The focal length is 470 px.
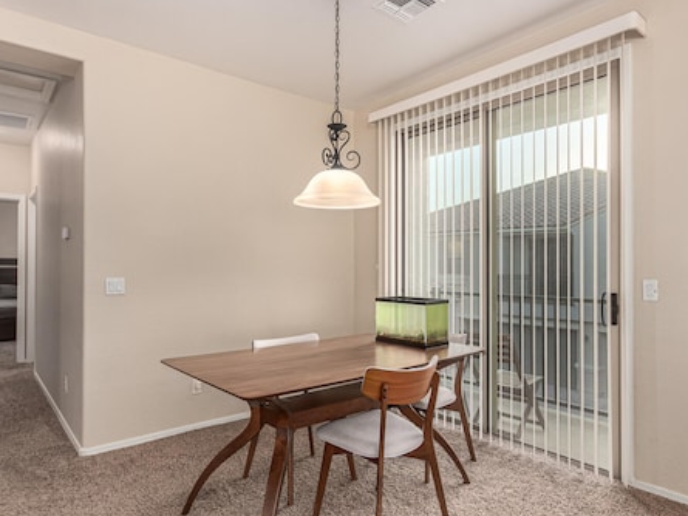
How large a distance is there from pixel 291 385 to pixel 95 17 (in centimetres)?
259

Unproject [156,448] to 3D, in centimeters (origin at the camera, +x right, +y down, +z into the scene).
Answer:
(-127, 130, 320)

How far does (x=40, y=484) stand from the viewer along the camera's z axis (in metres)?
2.68

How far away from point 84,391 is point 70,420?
52cm

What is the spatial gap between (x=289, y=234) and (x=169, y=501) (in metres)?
2.28

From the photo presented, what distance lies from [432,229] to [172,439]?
8.12 feet

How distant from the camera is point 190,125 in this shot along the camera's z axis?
3593 millimetres

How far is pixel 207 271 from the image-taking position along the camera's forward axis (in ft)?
12.1

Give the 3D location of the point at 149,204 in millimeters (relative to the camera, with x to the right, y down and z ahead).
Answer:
(-1392, -378, 3409)

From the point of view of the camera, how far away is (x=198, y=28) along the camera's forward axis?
304 cm

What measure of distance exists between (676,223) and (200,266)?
310 cm

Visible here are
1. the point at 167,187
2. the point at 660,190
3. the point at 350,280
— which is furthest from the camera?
the point at 350,280

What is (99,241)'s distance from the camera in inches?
126

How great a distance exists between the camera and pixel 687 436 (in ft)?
7.56

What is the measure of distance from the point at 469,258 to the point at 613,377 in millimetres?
1205

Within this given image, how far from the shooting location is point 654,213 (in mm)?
2439

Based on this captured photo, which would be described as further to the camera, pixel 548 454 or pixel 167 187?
pixel 167 187

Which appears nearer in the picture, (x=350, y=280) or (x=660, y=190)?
(x=660, y=190)

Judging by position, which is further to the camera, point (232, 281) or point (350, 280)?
point (350, 280)

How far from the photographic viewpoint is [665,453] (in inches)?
93.6

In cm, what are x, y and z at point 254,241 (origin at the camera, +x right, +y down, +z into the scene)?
(-74, -13, 393)

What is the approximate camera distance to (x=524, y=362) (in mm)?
3002

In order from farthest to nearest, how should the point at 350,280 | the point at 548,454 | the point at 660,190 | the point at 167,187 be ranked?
the point at 350,280, the point at 167,187, the point at 548,454, the point at 660,190
